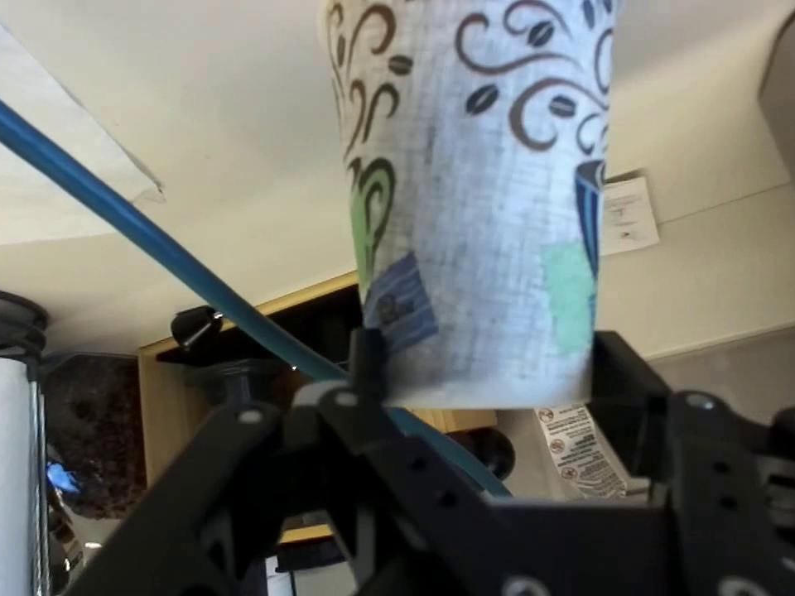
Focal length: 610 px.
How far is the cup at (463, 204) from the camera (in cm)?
15.9
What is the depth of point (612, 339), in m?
0.155
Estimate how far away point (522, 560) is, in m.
0.074
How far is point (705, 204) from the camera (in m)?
0.474
